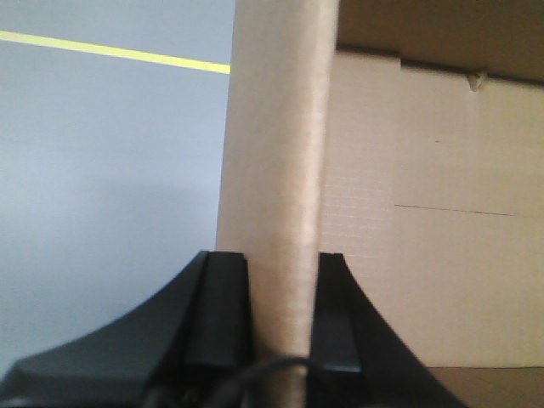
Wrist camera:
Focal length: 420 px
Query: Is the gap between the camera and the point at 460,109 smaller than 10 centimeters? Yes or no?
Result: no
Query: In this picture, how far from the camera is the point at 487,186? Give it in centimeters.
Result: ~35.8 centimeters
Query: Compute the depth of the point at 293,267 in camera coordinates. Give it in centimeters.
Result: ~8.2 centimeters
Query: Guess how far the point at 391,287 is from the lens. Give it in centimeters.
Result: ~33.1 centimeters
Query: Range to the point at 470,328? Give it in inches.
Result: ~13.3 inches
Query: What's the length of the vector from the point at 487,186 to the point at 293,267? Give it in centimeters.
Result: ~33.2 centimeters
